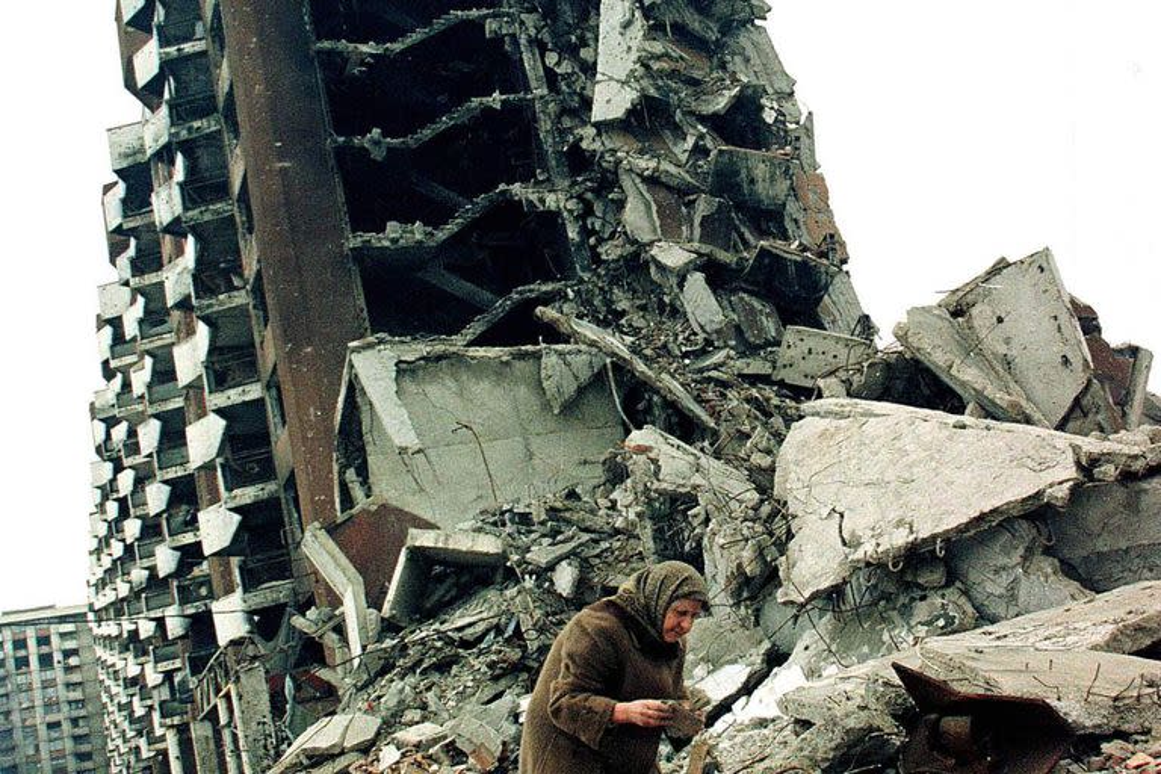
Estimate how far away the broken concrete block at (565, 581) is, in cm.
1102.3
